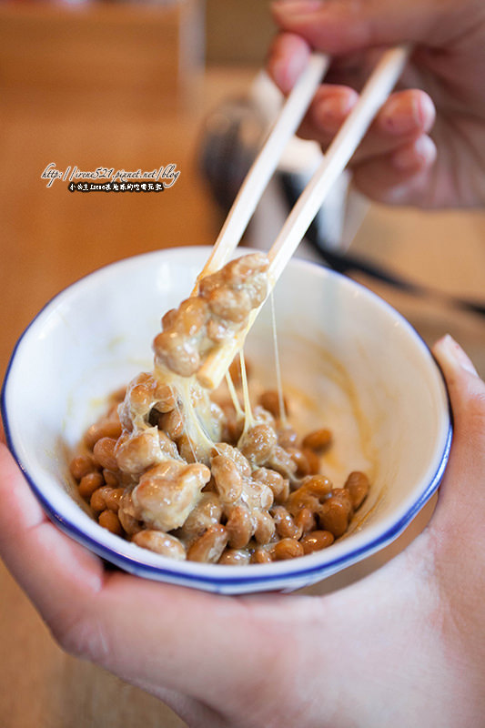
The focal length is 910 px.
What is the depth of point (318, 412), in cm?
29.6
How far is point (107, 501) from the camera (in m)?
0.246
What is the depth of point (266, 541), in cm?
24.5
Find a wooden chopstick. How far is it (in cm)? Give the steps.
Position in the image: (315, 193)
Edges: (206, 384), (402, 45)
Size in the image = √((402 − 206)² + (384 − 45)²) = 392 px
Physical size ≈ 11.5 cm
Distance from the camera = focal length × physical size / size in the image = 910 × 11.5 / 392 = 26.7 cm
